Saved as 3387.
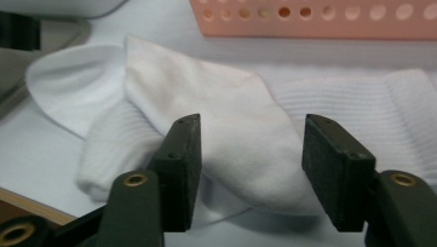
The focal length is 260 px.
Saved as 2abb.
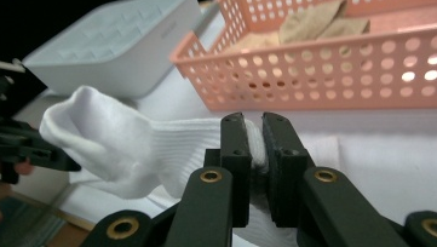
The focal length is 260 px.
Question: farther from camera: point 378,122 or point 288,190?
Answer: point 378,122

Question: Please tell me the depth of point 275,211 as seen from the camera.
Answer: 0.082 metres

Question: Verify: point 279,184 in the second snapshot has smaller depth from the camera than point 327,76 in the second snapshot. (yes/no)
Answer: yes

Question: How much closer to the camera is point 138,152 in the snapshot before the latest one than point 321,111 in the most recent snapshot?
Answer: 0.126 metres

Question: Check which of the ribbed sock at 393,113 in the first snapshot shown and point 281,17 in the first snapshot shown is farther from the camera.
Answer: point 281,17 in the first snapshot shown

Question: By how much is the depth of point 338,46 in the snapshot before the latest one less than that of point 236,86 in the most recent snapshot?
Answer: 0.095 metres

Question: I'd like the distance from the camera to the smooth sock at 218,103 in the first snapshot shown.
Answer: 0.151 metres

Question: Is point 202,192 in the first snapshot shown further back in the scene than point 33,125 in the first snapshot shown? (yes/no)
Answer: no

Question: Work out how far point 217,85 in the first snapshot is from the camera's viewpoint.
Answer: 0.166 metres

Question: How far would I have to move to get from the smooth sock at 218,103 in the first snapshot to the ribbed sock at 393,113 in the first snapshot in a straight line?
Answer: 0.095 metres

